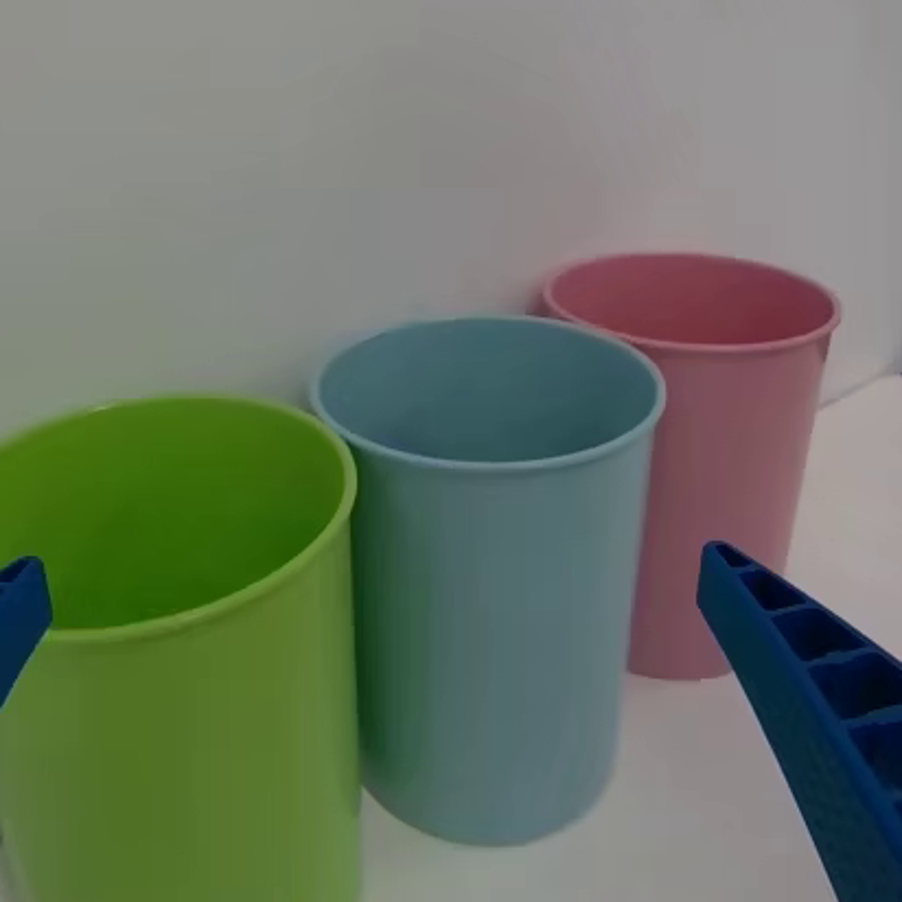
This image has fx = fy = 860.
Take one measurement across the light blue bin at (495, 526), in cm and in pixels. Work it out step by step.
Actual span ≈ 26.8 cm
Opposite edges: (428, 830), (498, 318)
Span in the image = √((498 - 428)² + (830 - 318)²) = 517 px
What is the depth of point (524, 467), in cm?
33.9
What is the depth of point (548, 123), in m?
0.512
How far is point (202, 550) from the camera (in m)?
0.417
